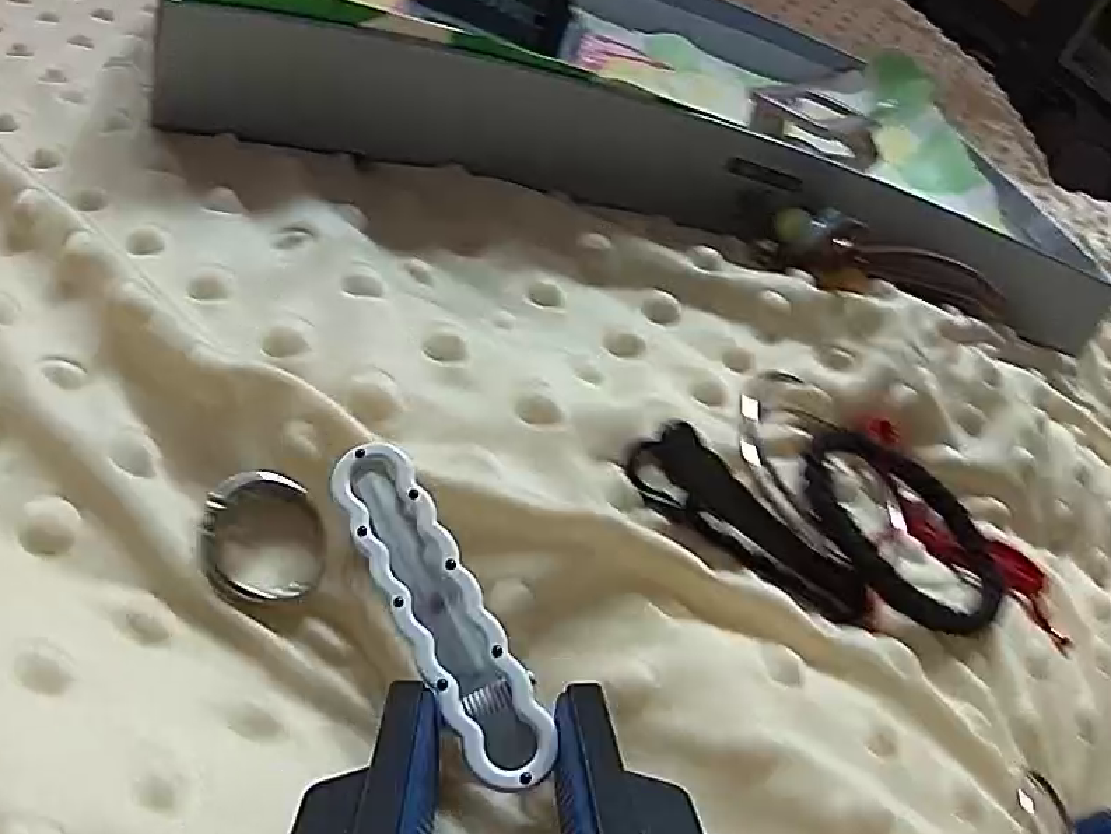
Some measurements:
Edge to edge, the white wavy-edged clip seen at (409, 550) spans 13mm.
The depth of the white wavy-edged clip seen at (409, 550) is 129mm.
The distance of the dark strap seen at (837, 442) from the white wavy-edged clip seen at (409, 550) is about 105mm.
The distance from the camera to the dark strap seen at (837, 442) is 181mm.
